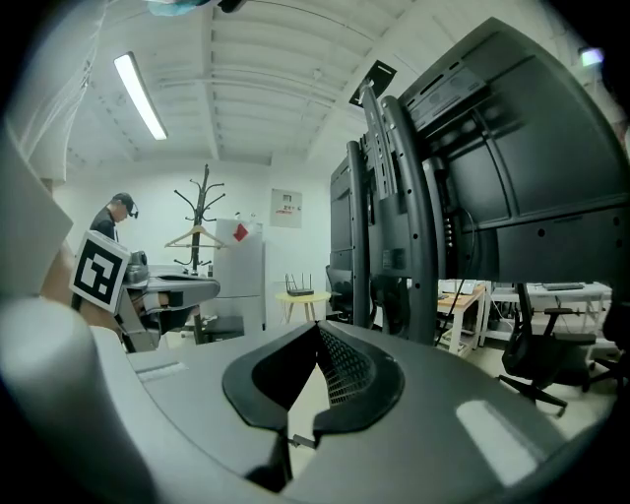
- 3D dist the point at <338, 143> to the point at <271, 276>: 2.26 m
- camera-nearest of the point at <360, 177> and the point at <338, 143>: the point at <360, 177>
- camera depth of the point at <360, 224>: 0.43 m
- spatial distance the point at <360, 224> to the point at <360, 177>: 0.17 m
